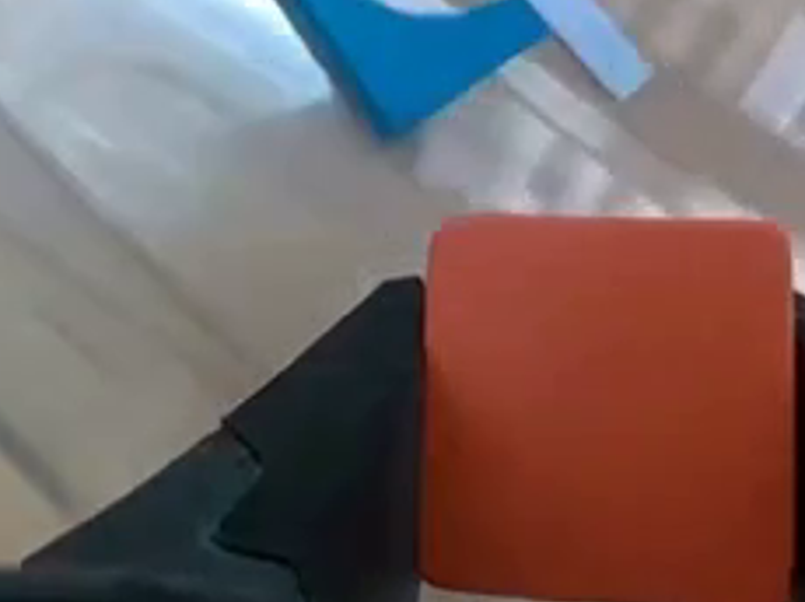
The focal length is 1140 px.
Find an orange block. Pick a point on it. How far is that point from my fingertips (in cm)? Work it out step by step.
Where the fingertips would meet: at (598, 330), depth ≈ 10.9 cm
Orange block: at (603, 323), depth ≈ 9.2 cm
Forward = object depth − fingertip depth = 9.2 − 10.9 = -1.7 cm
Right of the fingertips ≈ -0.1 cm
Down from the fingertips ≈ -0.3 cm
Straight-line distance = √(forward² + right² + down²) = √((-1.7)² + (-0.1)² + (-0.3)²) = 1.7 cm
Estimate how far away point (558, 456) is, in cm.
9.1
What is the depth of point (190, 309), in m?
0.201
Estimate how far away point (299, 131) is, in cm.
20.4
